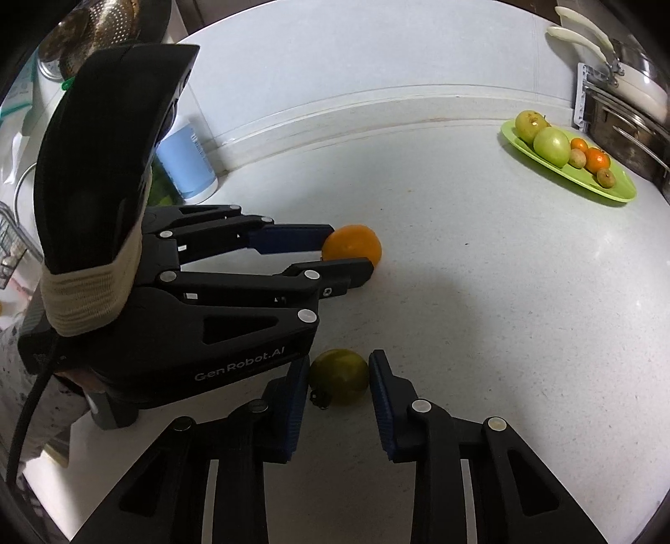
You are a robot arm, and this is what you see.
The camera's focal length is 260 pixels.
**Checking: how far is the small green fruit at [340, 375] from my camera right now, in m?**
0.108 metres

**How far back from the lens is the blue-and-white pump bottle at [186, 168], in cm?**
26.9 centimetres

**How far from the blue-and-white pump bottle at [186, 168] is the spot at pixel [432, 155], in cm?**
30.9 centimetres

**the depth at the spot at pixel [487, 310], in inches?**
5.3 inches

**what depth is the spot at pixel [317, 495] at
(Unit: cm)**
9.5 centimetres

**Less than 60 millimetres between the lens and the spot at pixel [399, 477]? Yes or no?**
No

